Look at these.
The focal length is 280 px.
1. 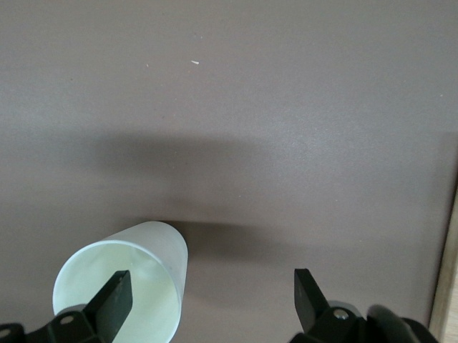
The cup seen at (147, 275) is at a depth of 240 mm.
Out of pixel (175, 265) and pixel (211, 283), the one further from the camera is pixel (211, 283).
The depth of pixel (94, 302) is 116 mm.
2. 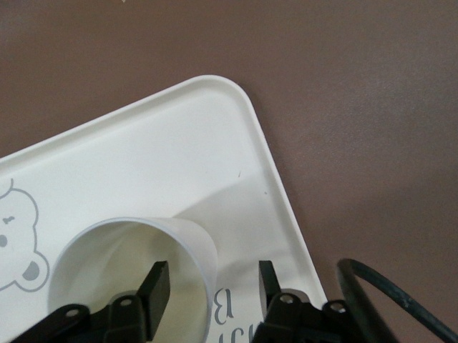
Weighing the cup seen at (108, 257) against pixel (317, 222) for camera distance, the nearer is the cup seen at (108, 257).
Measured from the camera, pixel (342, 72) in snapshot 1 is 222 mm away.
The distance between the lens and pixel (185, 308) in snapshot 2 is 178 mm.
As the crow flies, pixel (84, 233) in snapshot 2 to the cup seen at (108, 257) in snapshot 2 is 36 mm.
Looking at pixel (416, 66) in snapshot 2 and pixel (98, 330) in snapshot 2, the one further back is pixel (416, 66) in snapshot 2.
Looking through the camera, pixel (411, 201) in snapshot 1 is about 230 mm away.
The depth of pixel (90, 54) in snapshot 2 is 220 mm.
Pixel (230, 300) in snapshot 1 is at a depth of 242 mm.
